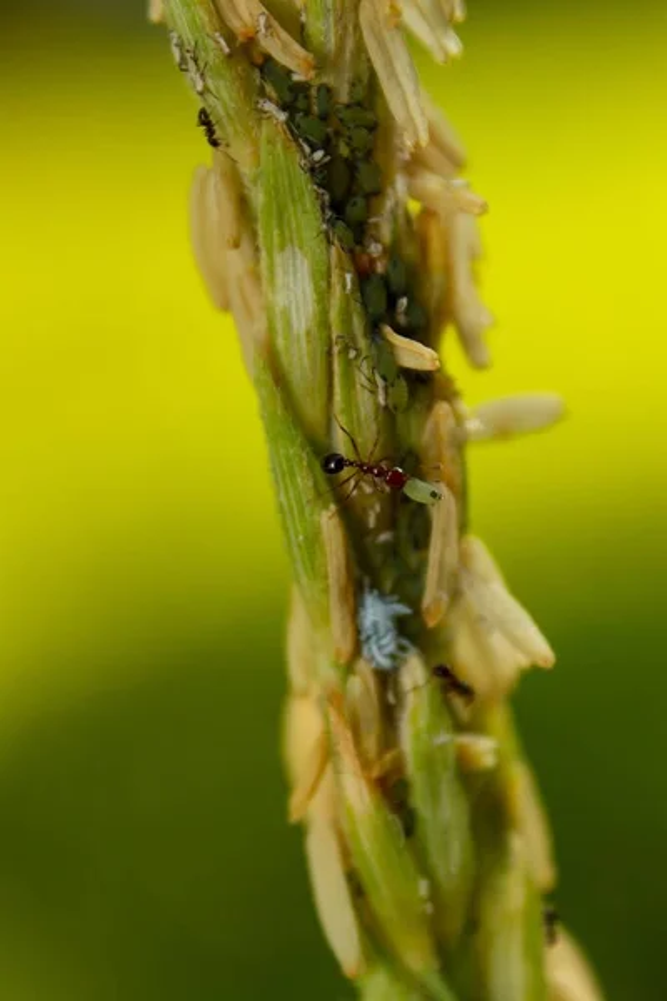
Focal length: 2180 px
<question>I need to know if the spot at (240, 82) is closer than 2 inches to the camera. Yes or no?</question>
<answer>no</answer>
<question>Could you estimate how far the white fuzzy insect at (382, 629) is from the camera? Measure in inches.</question>
<answer>3.1 inches</answer>
<question>Please give distance of the yellow seed husk at (382, 855) from the white fuzzy insect at (382, 629). Measure in inches.</question>
<answer>0.3 inches</answer>
<question>I want to know how far the yellow seed husk at (382, 855) is from the camera. Measure in inches.</question>
<answer>3.2 inches</answer>
<question>Find the depth of the spot at (299, 362). Measure in inches.</question>
<answer>3.0 inches</answer>
